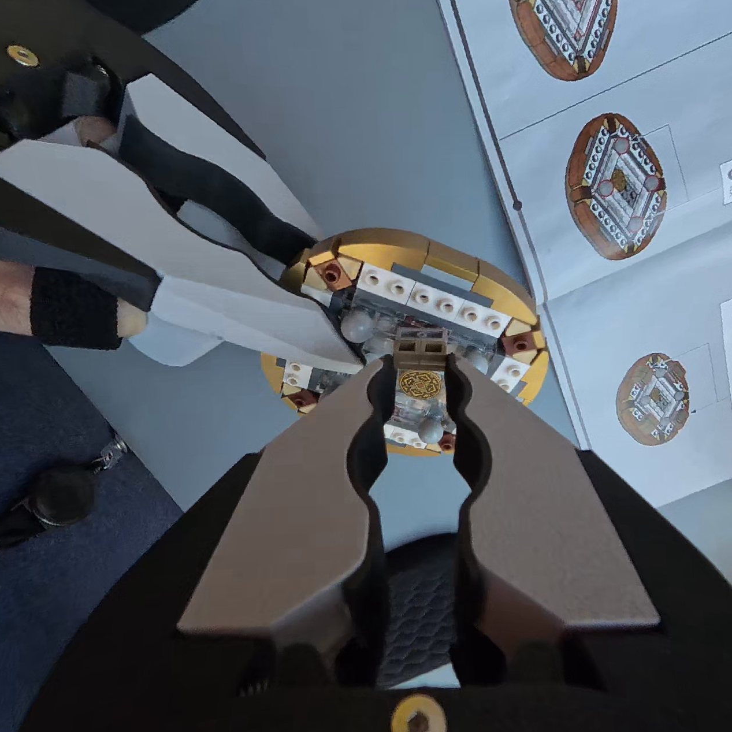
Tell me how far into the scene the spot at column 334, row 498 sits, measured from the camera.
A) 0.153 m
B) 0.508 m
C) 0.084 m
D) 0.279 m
C)
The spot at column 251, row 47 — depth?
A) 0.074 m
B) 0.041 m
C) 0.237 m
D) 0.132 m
C)
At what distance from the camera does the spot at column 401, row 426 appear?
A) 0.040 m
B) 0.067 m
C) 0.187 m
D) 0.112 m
C)
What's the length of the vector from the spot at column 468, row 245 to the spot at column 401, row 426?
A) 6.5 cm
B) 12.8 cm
B)
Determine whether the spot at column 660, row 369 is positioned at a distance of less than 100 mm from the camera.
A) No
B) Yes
A)
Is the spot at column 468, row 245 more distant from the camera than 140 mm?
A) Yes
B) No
A)
